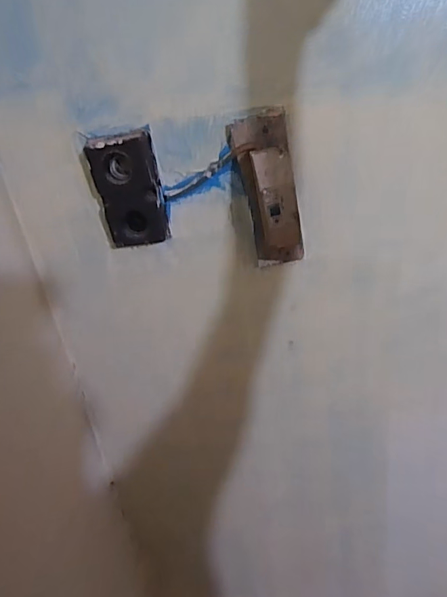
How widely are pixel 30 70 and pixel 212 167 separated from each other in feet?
0.797

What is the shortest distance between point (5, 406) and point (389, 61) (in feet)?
2.036

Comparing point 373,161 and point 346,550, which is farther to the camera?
point 346,550

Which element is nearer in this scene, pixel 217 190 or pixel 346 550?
pixel 217 190

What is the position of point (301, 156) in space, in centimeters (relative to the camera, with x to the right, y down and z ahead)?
(9.8, -18.0, 53.7)

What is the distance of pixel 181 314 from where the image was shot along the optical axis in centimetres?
63.3

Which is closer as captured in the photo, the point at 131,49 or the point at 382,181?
the point at 131,49

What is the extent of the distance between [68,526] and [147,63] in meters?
0.667

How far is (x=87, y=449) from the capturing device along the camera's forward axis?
0.714 metres

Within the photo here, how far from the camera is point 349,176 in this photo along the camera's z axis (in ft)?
1.801

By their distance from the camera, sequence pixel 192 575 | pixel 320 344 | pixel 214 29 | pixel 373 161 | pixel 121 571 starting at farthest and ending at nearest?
1. pixel 192 575
2. pixel 121 571
3. pixel 320 344
4. pixel 373 161
5. pixel 214 29

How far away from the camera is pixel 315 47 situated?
0.483 meters

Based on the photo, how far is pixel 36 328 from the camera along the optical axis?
0.604m

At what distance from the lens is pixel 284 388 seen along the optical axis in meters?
0.700

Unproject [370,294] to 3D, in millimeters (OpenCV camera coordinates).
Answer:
(212, -6, 615)

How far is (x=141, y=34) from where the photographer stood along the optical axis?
19.11 inches

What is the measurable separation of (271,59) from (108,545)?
0.805 metres

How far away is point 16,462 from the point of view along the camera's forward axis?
0.557 m

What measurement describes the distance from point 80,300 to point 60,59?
0.321 meters

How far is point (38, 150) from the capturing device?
54.5 cm

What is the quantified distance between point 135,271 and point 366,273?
1.080ft

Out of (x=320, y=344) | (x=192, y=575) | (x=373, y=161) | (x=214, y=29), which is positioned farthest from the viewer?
(x=192, y=575)

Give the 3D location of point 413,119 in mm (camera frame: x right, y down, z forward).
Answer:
(230, -216, 514)
